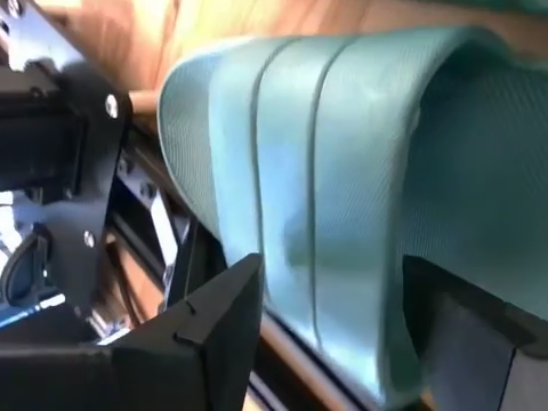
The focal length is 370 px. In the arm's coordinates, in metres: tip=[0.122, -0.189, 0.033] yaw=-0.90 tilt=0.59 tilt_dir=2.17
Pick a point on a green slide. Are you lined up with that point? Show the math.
Green slide: pixel (314, 171)
Spot straight below the gripper: (339, 272)
Offset right in the picture ≈ -0.002 m
Offset up in the picture ≈ 0.032 m
Picture right, in the arm's axes = (cos(yaw), sin(yaw)) = (cos(-0.90), sin(-0.90)) = (0.622, -0.783)
Picture up, in the arm's axes = (-sin(yaw), cos(yaw)) = (0.783, 0.622)
Move = offset right × picture right + offset up × picture up = -0.002 × (0.622, -0.783) + 0.032 × (0.783, 0.622) = (0.024, 0.021) m
New position = tip + move = (0.122, -0.189) + (0.024, 0.021) = (0.146, -0.168) m
Distance to move = √(0.024² + 0.021²) = 0.032 m
Lined up (within 0.02 m)? 0.032 ≥ 0.02, so no
